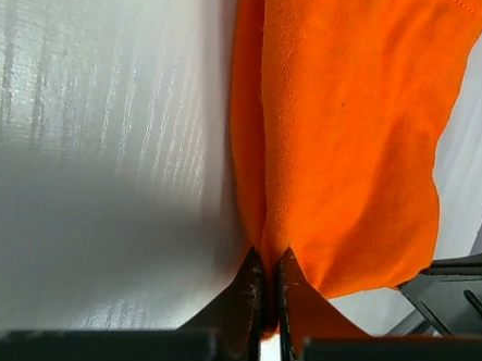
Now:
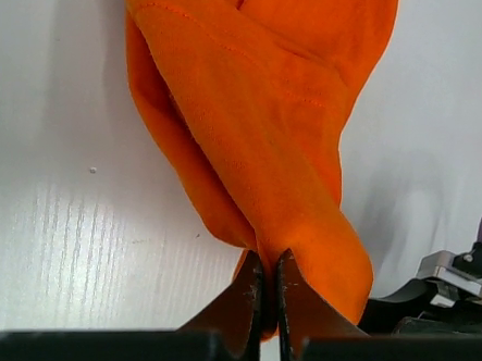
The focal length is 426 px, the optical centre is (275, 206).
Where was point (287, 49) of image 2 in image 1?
out of view
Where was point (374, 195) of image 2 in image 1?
hidden
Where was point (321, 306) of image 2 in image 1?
on the gripper
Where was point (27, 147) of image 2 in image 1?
out of view
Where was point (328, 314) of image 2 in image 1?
on the gripper
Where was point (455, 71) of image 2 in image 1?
out of view
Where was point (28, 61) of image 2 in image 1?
out of view
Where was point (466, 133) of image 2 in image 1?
out of view
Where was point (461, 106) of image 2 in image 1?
out of view
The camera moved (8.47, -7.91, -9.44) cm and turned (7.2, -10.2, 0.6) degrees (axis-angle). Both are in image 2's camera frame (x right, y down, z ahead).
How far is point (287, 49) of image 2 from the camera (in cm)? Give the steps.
In image 1: out of view, so can't triangulate
Depth ≈ 23.0 cm
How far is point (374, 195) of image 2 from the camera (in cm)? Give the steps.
In image 1: hidden, so can't triangulate
Depth ≈ 34.6 cm
